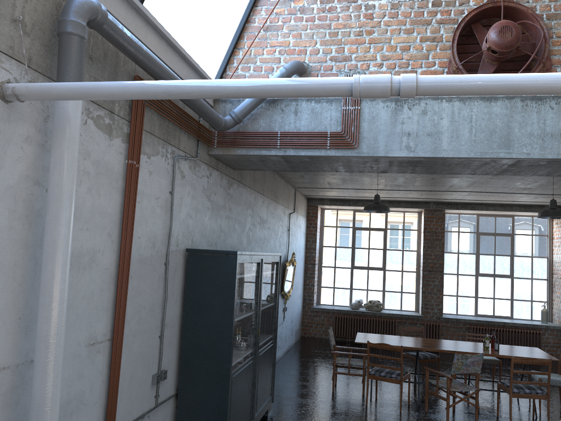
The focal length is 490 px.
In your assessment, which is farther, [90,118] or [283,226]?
[283,226]

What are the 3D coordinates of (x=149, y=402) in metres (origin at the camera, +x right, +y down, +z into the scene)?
(-1.22, 1.78, 4.51)

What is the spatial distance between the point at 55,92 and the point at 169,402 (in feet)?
11.5

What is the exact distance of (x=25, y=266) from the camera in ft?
9.39

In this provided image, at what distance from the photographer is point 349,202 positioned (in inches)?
537

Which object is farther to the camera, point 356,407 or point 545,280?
point 545,280

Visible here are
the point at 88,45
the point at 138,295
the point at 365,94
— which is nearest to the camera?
the point at 365,94

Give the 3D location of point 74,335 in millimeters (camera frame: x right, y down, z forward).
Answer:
(-1421, 865, 3356)

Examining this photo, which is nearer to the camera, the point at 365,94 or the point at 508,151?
the point at 365,94

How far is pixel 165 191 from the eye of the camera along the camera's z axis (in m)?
4.68

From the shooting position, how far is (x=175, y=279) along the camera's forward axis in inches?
197

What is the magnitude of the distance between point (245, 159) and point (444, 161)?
7.66ft

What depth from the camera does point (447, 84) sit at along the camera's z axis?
2171mm

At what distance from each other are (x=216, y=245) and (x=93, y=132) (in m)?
2.96

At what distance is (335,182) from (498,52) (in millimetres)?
5768

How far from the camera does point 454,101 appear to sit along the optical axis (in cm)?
527

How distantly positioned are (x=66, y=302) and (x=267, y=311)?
161 inches

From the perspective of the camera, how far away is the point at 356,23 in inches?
224

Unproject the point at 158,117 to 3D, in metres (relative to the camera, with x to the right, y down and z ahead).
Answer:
(-1.13, -0.86, 4.48)

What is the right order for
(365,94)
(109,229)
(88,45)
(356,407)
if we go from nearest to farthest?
1. (365,94)
2. (88,45)
3. (109,229)
4. (356,407)

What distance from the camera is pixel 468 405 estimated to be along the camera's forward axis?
786 cm

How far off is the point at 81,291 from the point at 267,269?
134 inches

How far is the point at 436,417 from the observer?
717 cm
